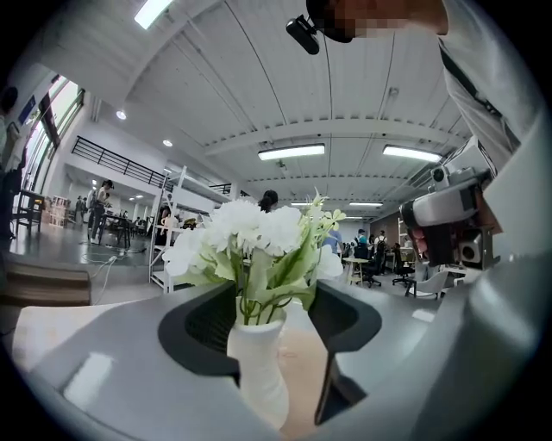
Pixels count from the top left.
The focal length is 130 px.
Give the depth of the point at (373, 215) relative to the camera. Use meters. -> 4.605 meters
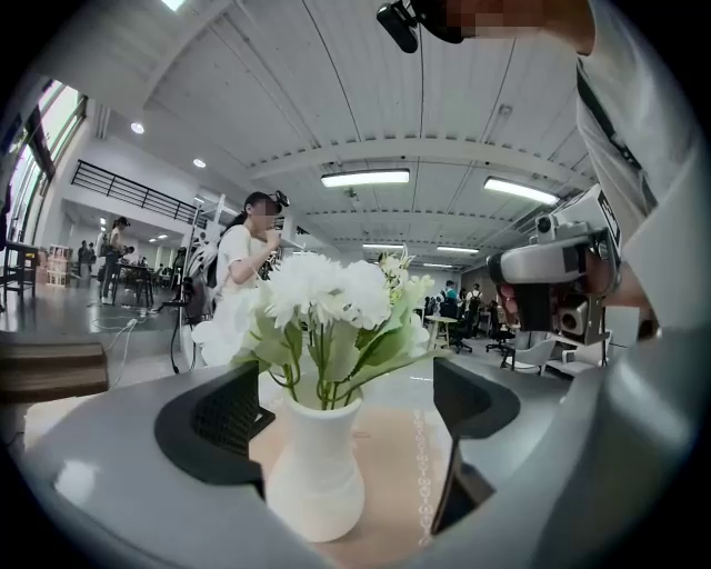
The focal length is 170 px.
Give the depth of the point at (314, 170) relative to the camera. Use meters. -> 2.315 meters
